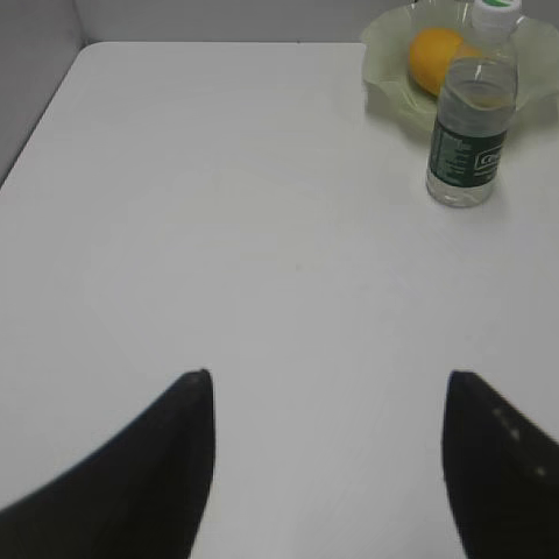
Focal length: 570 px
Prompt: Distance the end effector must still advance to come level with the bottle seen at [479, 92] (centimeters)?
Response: Still 34.3 cm.

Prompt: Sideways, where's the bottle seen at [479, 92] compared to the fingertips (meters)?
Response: Roughly 0.118 m right for the bottle seen at [479, 92].

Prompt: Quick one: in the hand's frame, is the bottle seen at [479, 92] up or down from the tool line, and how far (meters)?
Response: The TCP, moving up or down in the gripper's own frame to center on the bottle seen at [479, 92], needs to go 0.035 m up.

